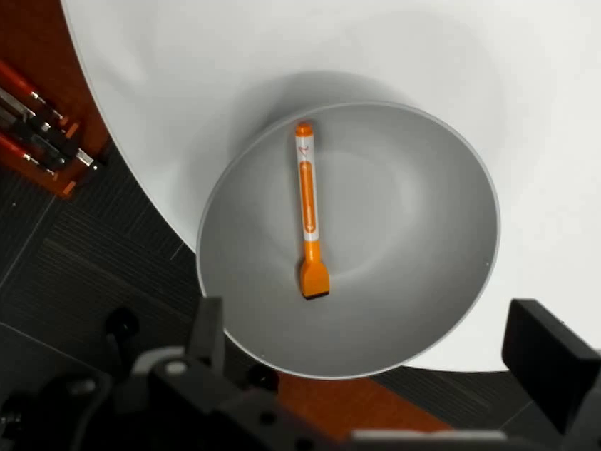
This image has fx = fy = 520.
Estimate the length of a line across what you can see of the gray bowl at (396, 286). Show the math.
Real size: about 17.7 cm
Opposite edges: (196, 254), (498, 227)
Size in the image = sqrt((498 - 196)^2 + (254 - 227)^2) = 303 px
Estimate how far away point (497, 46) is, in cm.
31.5
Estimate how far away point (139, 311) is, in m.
1.229
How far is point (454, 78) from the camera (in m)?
0.321
